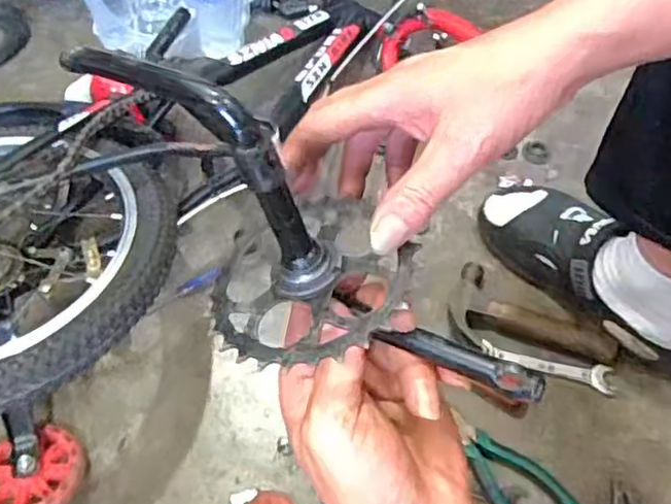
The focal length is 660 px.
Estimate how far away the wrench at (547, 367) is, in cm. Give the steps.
Edges: (480, 342), (613, 388)
Actual size across the view ≈ 14.7 cm
Size in the image = √((613 - 480)² + (388 - 342)²) = 141 px
Distance = focal length × actual size / size in the image = 660 × 14.7 / 141 = 68.8 cm
